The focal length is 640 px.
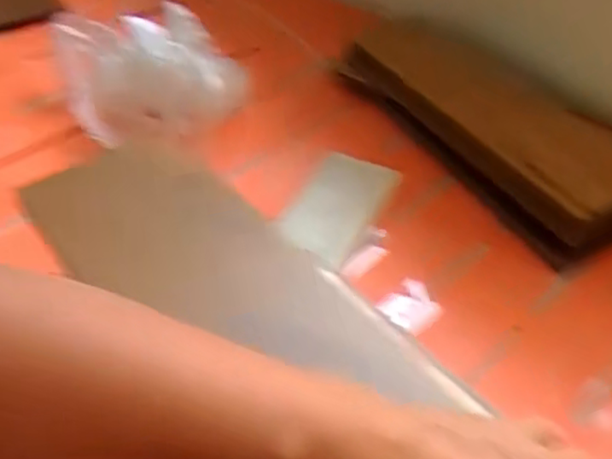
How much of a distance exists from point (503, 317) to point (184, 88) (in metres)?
0.535

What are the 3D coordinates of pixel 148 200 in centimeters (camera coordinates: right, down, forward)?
(-13.1, -2.4, 53.7)

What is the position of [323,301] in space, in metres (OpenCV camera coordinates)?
(0.013, 0.056, 0.495)

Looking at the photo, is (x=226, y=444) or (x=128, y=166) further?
(x=128, y=166)

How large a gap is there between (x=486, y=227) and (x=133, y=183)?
457 mm

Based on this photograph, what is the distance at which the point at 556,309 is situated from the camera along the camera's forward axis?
73.2 centimetres

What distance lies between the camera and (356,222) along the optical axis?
79.1cm

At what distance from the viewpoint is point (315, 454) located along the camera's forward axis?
276mm

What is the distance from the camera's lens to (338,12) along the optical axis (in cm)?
136.2

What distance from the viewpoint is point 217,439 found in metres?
0.267

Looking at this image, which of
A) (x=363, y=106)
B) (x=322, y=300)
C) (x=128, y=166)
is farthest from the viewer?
(x=363, y=106)

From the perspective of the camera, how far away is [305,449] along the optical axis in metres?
0.275

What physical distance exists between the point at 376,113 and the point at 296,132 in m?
0.123

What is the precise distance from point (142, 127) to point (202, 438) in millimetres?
727

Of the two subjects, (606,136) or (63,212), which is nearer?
(63,212)

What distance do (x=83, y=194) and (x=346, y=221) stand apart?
349 millimetres

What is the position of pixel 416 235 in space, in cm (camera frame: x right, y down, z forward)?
(13.5, 0.8, 78.8)

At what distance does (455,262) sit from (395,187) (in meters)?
0.128

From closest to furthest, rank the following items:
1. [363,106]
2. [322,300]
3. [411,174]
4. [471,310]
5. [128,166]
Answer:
[322,300] → [128,166] → [471,310] → [411,174] → [363,106]

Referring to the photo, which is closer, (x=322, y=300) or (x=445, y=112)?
(x=322, y=300)

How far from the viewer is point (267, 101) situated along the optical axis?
3.097 ft

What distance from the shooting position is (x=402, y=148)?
34.50 inches

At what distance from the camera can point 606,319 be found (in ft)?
2.355
